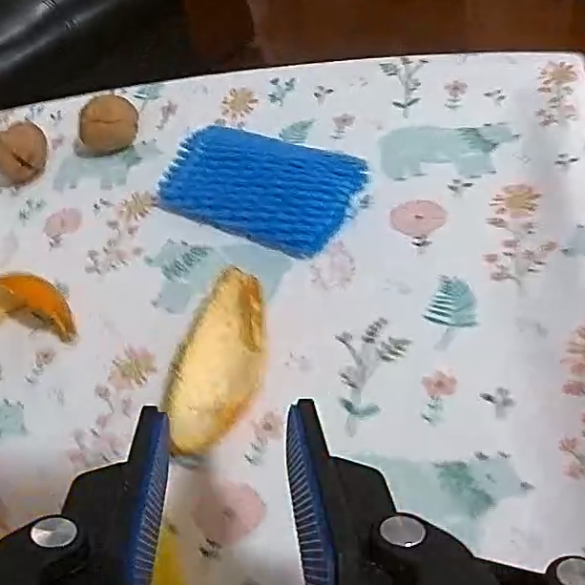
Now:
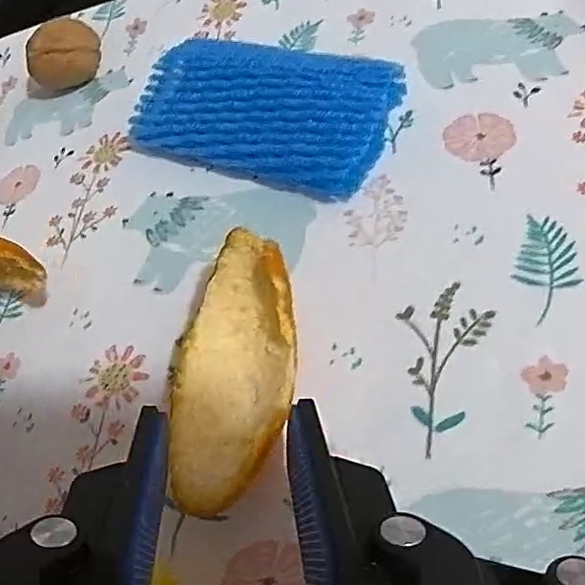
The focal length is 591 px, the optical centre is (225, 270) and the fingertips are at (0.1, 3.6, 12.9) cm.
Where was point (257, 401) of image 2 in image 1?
[231, 385]
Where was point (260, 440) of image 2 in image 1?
[229, 411]
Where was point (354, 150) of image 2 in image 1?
[321, 221]
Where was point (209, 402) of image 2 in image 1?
[196, 385]
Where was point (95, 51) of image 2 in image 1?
[134, 124]
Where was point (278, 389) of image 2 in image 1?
[246, 378]
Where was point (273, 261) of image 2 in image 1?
[253, 290]
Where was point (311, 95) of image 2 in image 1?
[295, 179]
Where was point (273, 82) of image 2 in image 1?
[269, 166]
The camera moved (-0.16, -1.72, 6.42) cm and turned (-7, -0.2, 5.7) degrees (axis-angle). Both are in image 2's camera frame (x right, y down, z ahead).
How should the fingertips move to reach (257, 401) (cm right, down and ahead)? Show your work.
Match in image 1: (231, 385)
Lens distortion: small
Without the rotation = (231, 385) rotated by (7, 0.2, -5.7) degrees = (241, 310)
Parallax in y = 310 - 401 = -91 px
Pixels from centre = 310 - 270 = 40 px
Depth = (focal length * move down - pixels from centre * move ahead) / parallax = (591 * (-1.72) - 40 * 6.42) / (-91) = (-1016.52 - 256.8) / (-91) = -1273.32 / (-91) = 14.0 cm
Right of the camera = (x - centre x) * depth / focal length = (257 - 225) * 14.0 / 591 = 0.8 cm
Down from the camera = (y - centre y) * depth / focal length = (401 - 270) * 14.0 / 591 = 3.1 cm
Offset = (right, down, depth) - fingertips = (0.8, 3.1, 14.0) - (0.1, 3.6, 12.9) = (0.7, -0.5, 1.1) cm
Between the fingers? maybe
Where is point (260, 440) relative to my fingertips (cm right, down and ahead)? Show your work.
Match in image 1: (229, 411)
Lens distortion: small
Without the rotation = (229, 411) rotated by (7, 0.2, -5.7) degrees = (241, 335)
Parallax in y = 335 - 440 = -105 px
Pixels from centre = 335 - 270 = 65 px
Depth = (focal length * move down - pixels from centre * move ahead) / parallax = (591 * (-1.72) - 65 * 6.42) / (-105) = (-1016.52 - 417.3) / (-105) = -1433.82 / (-105) = 13.7 cm
Right of the camera ~ 0.8 cm
Down from the camera ~ 4.1 cm
Offset = (right, down, depth) - fingertips = (0.8, 4.1, 13.7) - (0.1, 3.6, 12.9) = (0.7, 0.5, 0.8) cm
Between the fingers? maybe
